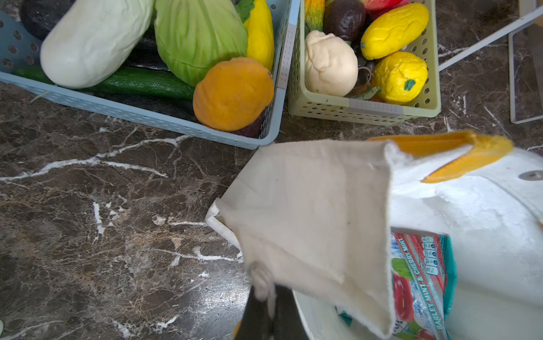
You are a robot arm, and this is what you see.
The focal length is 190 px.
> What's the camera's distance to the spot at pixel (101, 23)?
Approx. 6.7 in
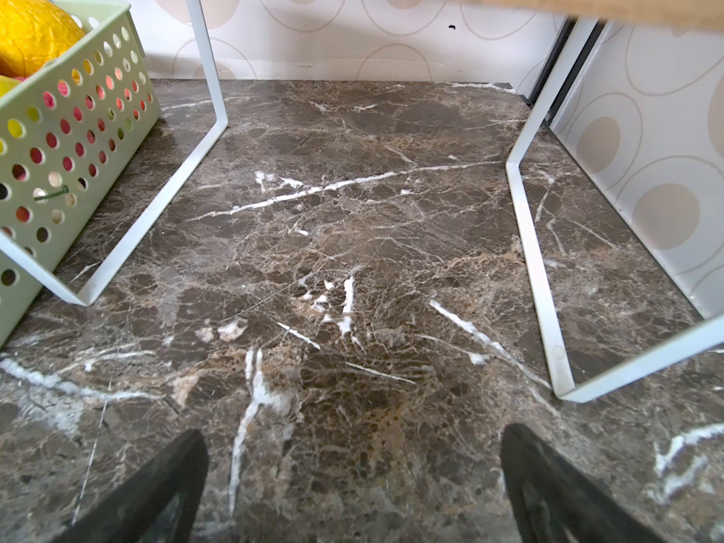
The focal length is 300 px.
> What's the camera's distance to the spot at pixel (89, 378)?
Approx. 6.2 in
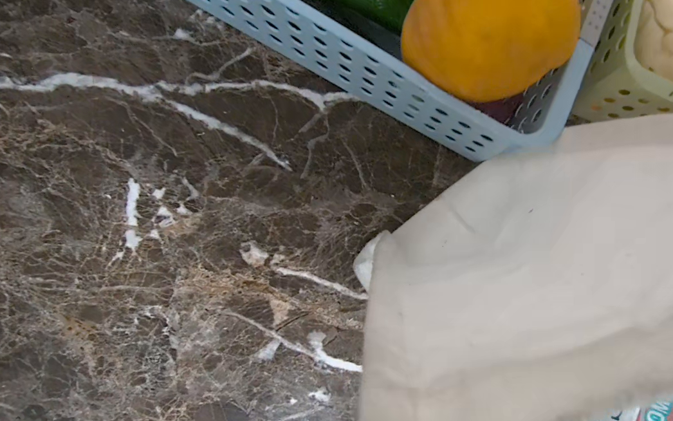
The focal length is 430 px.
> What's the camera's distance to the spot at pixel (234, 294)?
Approx. 11.1 in
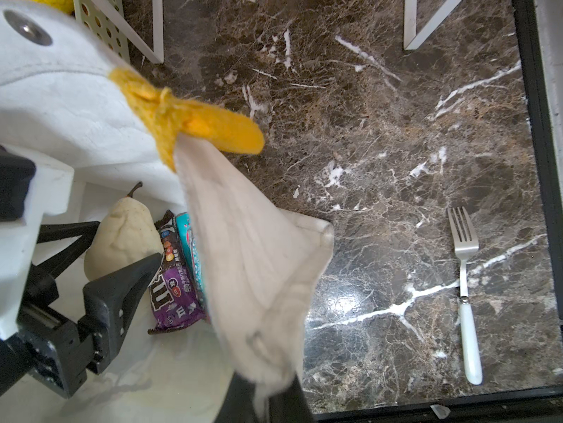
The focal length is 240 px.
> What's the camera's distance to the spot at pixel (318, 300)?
Approx. 11.3 in
